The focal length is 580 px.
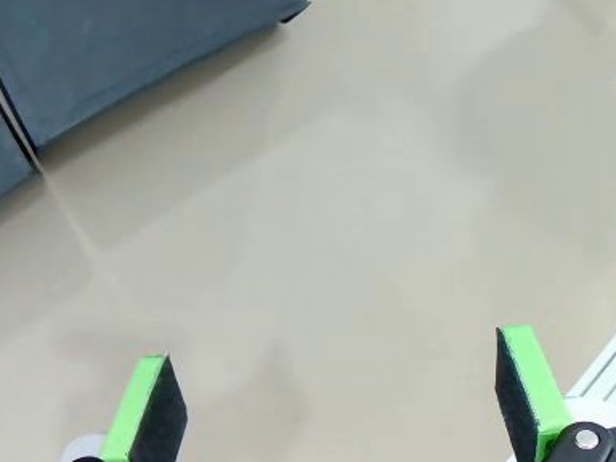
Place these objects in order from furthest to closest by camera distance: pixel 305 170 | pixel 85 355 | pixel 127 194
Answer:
1. pixel 305 170
2. pixel 127 194
3. pixel 85 355

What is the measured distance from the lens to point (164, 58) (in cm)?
35.8

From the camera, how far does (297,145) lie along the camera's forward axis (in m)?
0.436

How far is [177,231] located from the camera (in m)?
0.402

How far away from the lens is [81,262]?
15.02 inches

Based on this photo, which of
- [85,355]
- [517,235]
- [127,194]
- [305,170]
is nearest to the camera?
[85,355]

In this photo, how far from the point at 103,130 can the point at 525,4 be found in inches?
16.35

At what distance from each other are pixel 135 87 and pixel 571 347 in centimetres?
40.1

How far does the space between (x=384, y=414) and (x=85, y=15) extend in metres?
0.344

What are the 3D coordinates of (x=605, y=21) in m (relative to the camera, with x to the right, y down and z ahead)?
(0.325, -0.225, 0.549)

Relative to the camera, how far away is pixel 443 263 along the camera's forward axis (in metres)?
0.445

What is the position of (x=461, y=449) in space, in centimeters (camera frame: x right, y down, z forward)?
(11.6, 17.0, 41.8)

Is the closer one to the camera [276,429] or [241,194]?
[276,429]

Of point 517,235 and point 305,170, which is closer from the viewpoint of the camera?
point 305,170

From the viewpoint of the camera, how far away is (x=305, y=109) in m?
0.443

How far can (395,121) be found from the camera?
46.0cm

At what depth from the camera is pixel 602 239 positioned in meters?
0.488

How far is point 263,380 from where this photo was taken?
15.57 inches

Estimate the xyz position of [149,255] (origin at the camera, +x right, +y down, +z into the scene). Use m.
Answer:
(-0.109, 0.018, 0.394)

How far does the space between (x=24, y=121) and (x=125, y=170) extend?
0.090 metres

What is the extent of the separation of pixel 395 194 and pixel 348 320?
0.104m

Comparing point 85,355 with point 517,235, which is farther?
point 517,235

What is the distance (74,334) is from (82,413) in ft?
0.177
